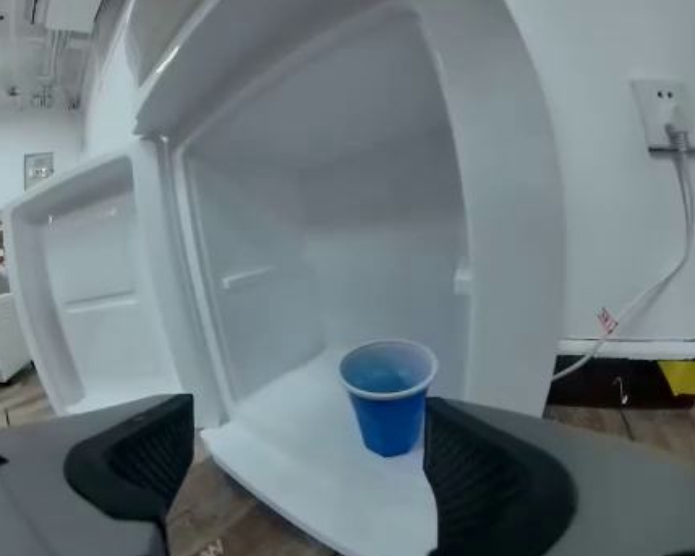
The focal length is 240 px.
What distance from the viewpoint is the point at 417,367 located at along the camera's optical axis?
0.200 meters

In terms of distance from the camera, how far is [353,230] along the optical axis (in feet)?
0.998

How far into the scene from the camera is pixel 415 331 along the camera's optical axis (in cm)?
29.5

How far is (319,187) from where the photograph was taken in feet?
1.015

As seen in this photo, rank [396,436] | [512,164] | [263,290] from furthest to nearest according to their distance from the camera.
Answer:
[263,290] > [396,436] > [512,164]

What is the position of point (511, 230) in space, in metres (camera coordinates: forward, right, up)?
(0.096, 0.070, 0.019)

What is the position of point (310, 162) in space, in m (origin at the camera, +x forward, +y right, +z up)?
(0.298, -0.045, 0.150)

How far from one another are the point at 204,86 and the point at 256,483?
13.69 inches

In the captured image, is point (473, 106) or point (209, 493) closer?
point (473, 106)

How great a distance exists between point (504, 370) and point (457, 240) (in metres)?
0.164

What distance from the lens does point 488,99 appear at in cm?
8.4

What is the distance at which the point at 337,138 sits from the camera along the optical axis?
23.7cm

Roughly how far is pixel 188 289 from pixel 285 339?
0.141m

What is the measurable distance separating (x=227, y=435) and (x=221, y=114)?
1.060ft

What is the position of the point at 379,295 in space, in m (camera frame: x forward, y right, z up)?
(0.309, 0.041, -0.022)

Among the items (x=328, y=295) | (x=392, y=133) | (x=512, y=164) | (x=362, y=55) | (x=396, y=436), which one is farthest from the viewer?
(x=328, y=295)

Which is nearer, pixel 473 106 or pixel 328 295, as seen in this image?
pixel 473 106

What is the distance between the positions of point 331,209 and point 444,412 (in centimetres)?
27.6

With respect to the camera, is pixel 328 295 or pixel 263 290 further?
pixel 328 295

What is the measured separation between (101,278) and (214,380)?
201 mm

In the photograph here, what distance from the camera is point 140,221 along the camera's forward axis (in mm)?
194

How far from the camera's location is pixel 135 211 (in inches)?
8.50

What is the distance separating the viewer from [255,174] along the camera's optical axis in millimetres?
261
